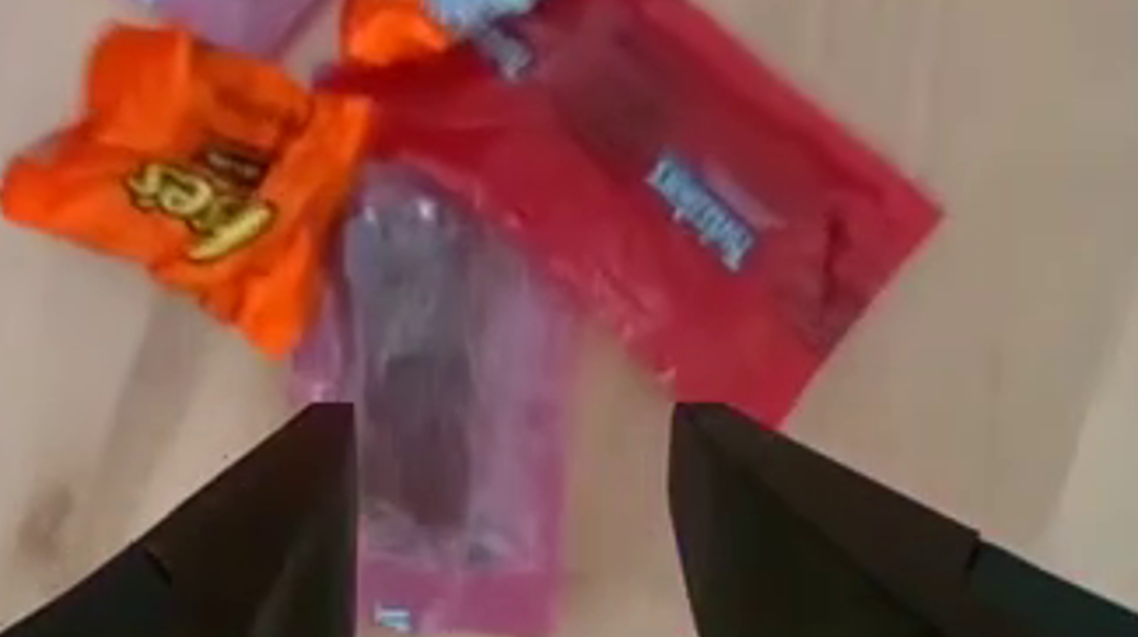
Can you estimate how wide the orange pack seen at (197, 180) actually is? About 5.1 cm, judging by the image.
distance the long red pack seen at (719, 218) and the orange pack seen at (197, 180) Roughly 10.2 cm in a straight line.
